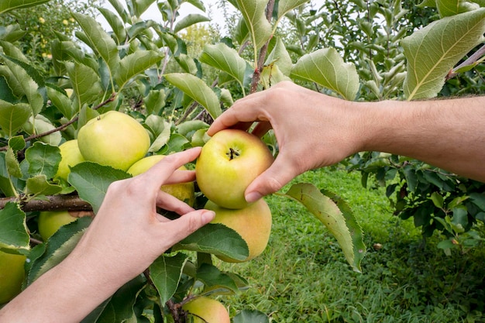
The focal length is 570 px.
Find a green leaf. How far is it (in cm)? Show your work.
Position in the image: (333, 219)
Edges: (302, 183), (364, 255)
Size in pixels = √((364 − 302)² + (255 − 183)²) = 95 px
Real size ≈ 9.3 cm
Distance from the camera = focal length × real size ÷ size in pixels = 570 × 9.3 ÷ 95 = 55.8 cm
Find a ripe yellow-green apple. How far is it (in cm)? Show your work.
Position in the image: (231, 166)
Edges: (209, 199), (252, 134)
Size in pixels = √((252 − 209)² + (199 − 134)²) = 78 px
Real size ≈ 7.5 cm
Distance from the camera = focal length × real size ÷ size in pixels = 570 × 7.5 ÷ 78 = 54.8 cm
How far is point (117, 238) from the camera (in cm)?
49.9
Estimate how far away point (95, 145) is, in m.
0.580
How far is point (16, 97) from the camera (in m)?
0.647
